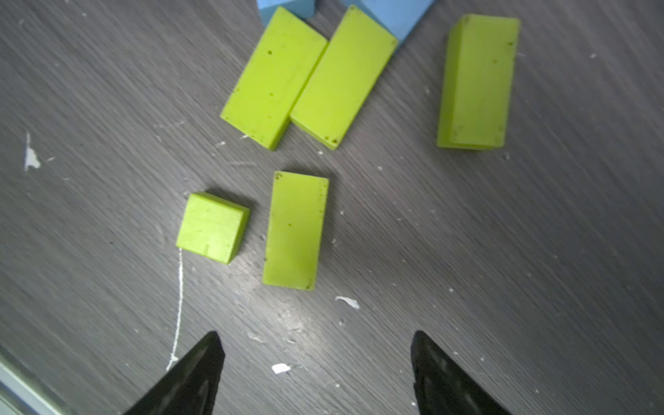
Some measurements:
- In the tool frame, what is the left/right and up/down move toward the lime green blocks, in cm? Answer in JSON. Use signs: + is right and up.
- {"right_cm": -1.6, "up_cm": 2.1}
